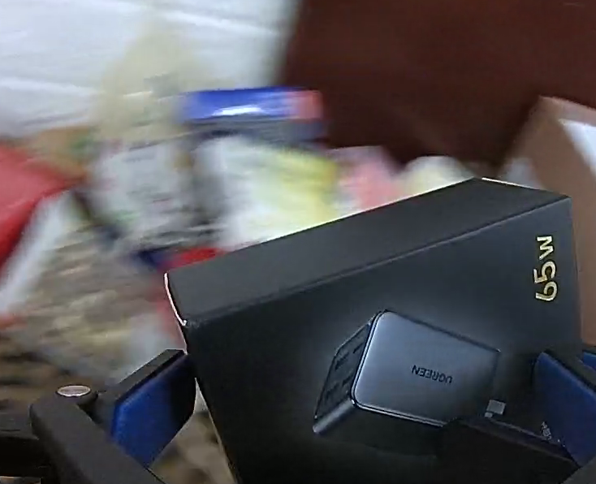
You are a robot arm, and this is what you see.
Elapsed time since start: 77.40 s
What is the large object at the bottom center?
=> It is a black box with a picture of a UGREEN charger on it.
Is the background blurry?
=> Yes, the background is blurry.
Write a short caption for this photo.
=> A gripper with blue pads holds a black UGREEN 65W charger box in front of a blurred pile of items.
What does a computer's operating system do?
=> It manages the computer's hardware and lets programs run and share its resources.
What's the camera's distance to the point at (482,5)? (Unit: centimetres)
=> Approx. 42.3 centimeters
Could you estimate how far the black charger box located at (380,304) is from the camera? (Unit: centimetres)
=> Approx. 12.8 centimeters
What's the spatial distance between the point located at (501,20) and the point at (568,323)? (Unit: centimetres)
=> Approx. 36.3 centimeters
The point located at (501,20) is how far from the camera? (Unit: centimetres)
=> Approx. 43.4 centimeters
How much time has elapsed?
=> 77.40 s
